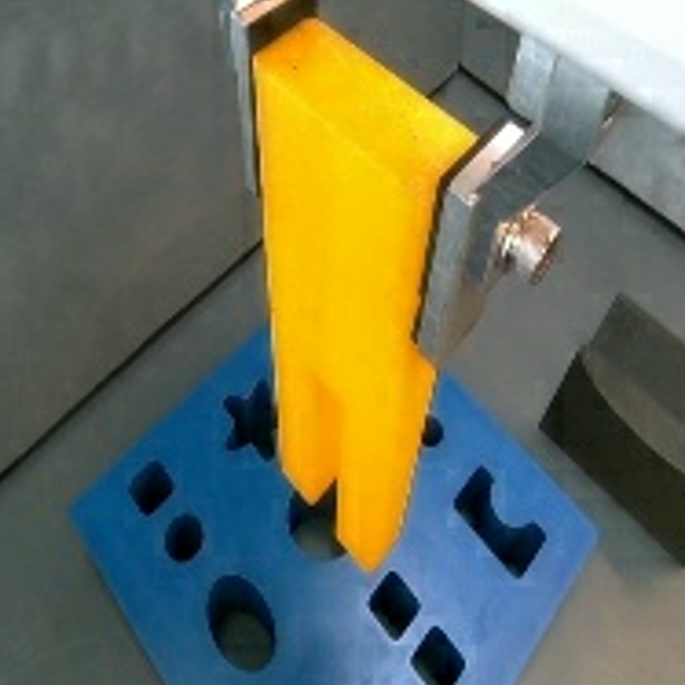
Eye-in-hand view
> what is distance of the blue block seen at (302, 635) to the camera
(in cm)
30.9 cm
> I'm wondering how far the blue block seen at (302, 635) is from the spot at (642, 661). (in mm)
222 mm
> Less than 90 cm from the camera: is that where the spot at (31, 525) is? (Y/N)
Y
